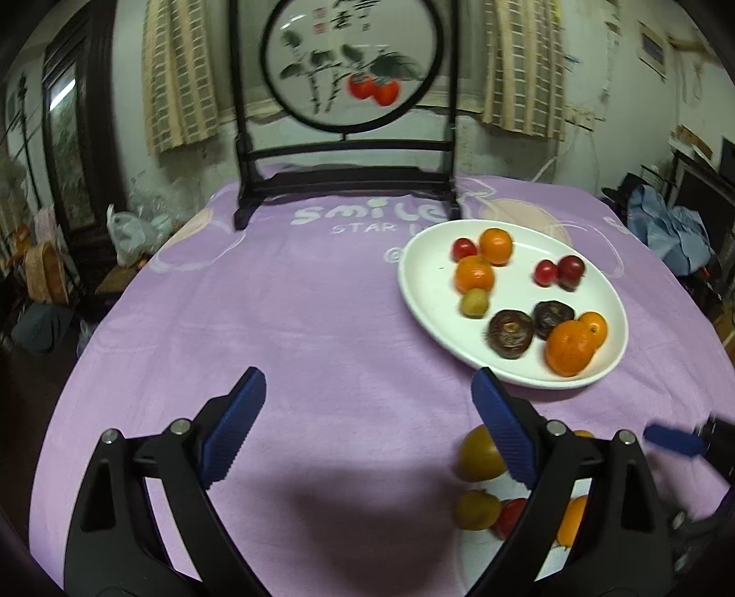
> Find the distance between the point at column 183, row 391 and the camera.
19.0 cm
> Find the distance between the point at column 371, row 143 and the camera.
40.4 cm
> Find the distance between the point at column 178, row 129 and the camera.
69.4 cm
> Find the distance between the point at column 384, row 434 and the camera.
17.6 cm
